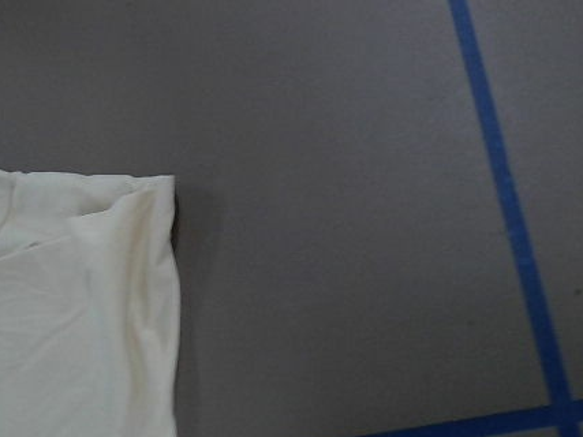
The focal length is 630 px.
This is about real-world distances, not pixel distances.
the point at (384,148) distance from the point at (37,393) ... 25.4 cm
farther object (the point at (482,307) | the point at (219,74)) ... The point at (219,74)
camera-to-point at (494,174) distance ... 35.3 cm
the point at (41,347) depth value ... 38.2 cm
